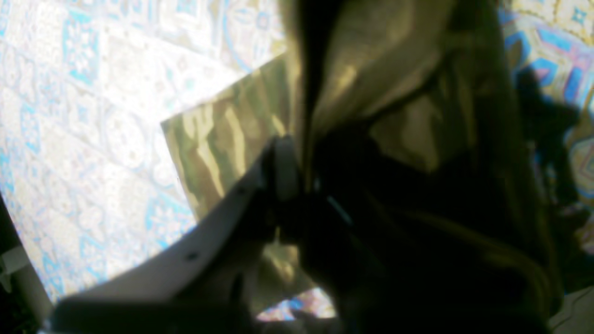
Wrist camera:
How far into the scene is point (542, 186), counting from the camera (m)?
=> 0.146
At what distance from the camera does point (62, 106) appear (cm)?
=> 34.6
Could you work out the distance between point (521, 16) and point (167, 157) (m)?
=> 0.317
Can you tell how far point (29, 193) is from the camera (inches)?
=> 18.3
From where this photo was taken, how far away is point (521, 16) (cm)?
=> 14.1
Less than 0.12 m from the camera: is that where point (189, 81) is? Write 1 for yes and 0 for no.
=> 0
